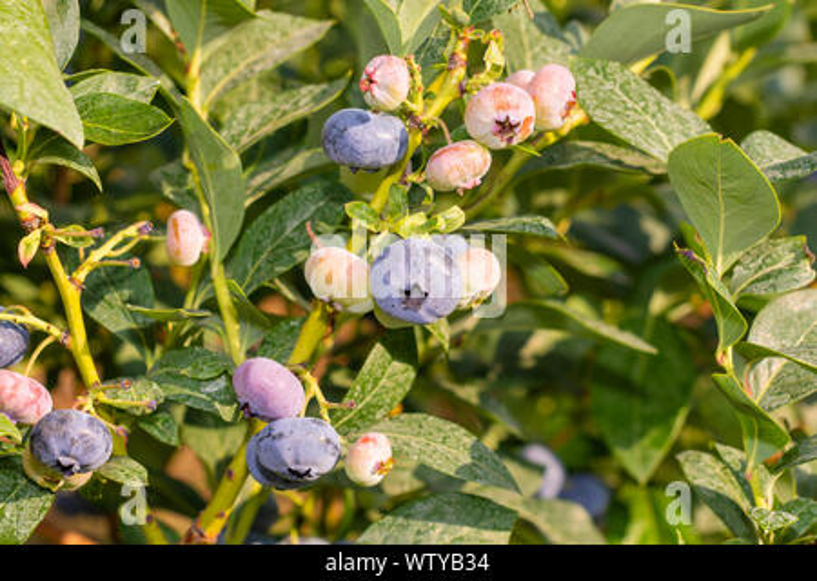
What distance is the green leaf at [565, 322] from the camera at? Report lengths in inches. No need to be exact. It's roughly 11 inches from the lens.
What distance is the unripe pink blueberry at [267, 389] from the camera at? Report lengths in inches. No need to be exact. It's roughly 8 inches from the lens.
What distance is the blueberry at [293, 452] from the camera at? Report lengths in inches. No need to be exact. It's roughly 8 inches from the lens.
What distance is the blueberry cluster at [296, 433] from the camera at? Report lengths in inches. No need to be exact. It's roughly 8 inches from the lens.
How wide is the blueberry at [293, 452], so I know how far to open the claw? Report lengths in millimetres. Approximately 15 millimetres.
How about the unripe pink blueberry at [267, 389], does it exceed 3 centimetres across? No.
